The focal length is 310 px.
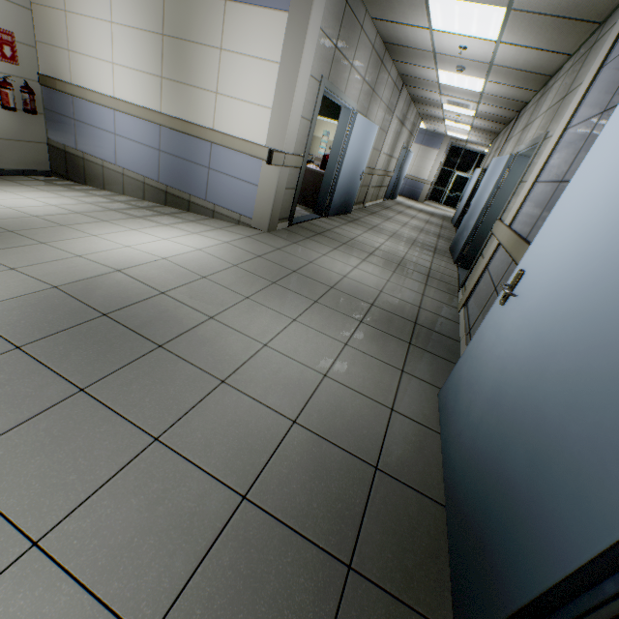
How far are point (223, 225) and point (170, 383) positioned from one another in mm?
3454

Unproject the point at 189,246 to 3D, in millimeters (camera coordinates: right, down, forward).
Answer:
(-1395, -734, 3586)

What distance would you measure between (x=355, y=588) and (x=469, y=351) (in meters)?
1.44

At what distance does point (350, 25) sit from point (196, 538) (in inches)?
241

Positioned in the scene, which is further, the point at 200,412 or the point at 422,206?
the point at 422,206

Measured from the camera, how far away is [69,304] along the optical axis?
7.00 feet

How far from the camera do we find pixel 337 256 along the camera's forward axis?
4.65 metres

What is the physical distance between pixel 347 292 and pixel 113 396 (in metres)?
2.54

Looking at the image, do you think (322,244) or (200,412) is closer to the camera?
(200,412)

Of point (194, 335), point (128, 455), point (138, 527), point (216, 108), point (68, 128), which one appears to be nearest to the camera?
point (138, 527)

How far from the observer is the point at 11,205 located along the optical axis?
397 cm

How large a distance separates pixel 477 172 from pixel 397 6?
8.08 meters

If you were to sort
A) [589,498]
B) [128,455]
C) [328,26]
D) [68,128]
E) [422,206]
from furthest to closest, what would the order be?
[422,206] → [68,128] → [328,26] → [128,455] → [589,498]

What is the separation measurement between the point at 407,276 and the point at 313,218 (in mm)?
2591

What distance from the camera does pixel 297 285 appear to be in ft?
11.1

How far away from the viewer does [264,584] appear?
1.11m

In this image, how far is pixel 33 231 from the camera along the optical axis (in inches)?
127

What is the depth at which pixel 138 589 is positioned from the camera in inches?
39.8

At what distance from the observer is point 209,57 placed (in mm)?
4227

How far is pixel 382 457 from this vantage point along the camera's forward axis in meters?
1.71

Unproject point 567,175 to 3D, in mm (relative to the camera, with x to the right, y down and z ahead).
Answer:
(1991, -1035, 2391)

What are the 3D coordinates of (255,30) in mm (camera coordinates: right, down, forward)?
(-673, -3499, 3881)

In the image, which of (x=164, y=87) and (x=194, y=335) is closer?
(x=194, y=335)
